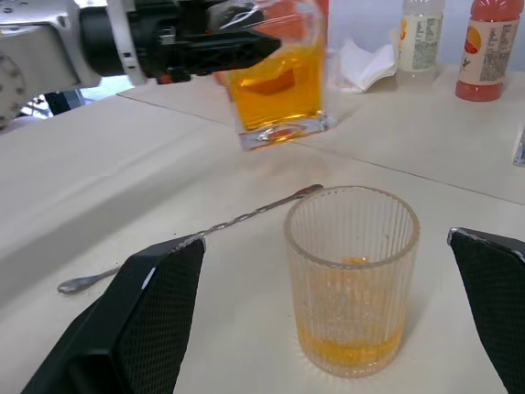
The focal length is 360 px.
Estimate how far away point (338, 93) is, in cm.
58.9
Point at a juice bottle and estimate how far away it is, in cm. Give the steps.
Location: (493, 23)
Endpoints: (464, 44), (509, 52)
Apparent size = sqrt((509 - 464)^2 + (52 - 44)^2) = 46 px
Physical size: about 5.9 cm
Distance from the camera = focal length * physical size / apparent size = 360 * 5.9 / 46 = 46.2 cm
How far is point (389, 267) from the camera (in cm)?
15.4
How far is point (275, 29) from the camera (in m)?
0.296
